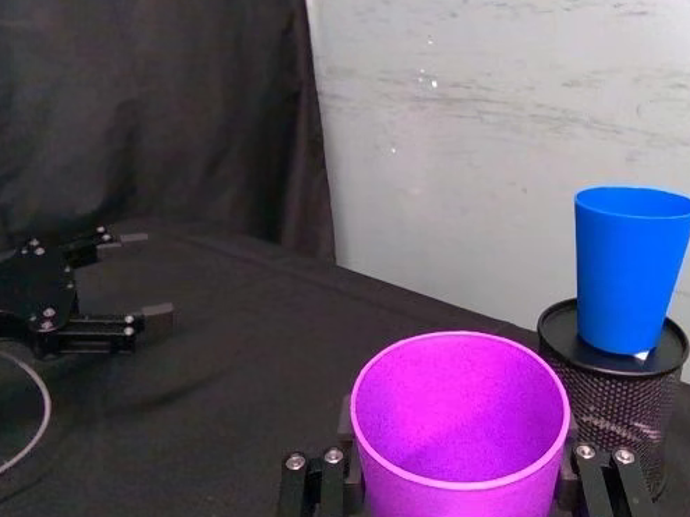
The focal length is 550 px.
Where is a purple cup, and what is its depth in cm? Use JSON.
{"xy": [460, 415], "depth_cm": 16.3}
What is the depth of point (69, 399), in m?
0.417
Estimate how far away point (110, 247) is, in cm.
39.1
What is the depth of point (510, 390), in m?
0.155
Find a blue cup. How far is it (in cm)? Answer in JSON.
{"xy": [633, 229], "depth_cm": 26.7}
